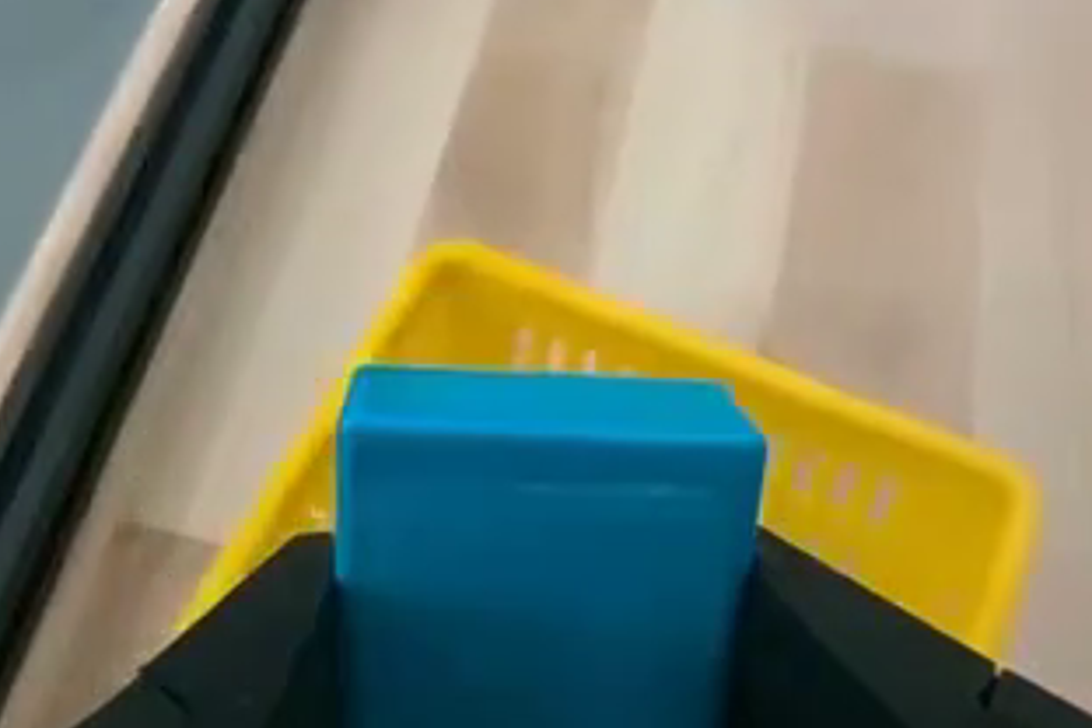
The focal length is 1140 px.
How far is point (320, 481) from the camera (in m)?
0.196
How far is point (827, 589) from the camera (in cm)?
9.1
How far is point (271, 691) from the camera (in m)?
0.073
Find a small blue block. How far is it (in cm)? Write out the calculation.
Position in the image: (547, 502)
Edge pixels: (346, 680), (724, 683)
Apparent size = √((724 − 346)² + (683 − 680)²) = 378 px
Real size ≈ 3.1 cm
Distance from the camera = focal length × real size ÷ apparent size = 1140 × 3.1 ÷ 378 = 9.3 cm
